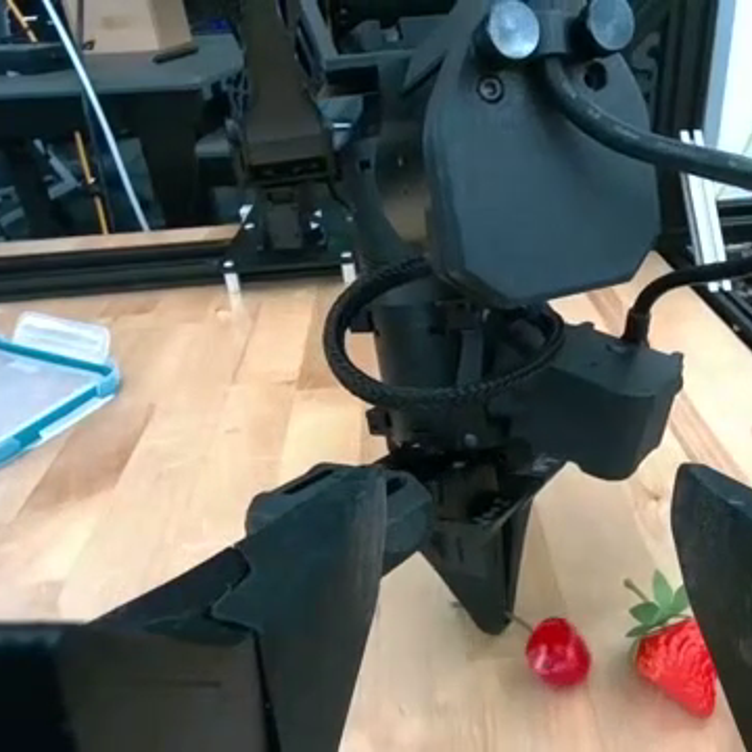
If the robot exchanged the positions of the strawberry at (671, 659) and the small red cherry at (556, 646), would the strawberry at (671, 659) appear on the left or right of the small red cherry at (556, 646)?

Left

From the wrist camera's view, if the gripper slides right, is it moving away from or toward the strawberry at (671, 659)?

Toward

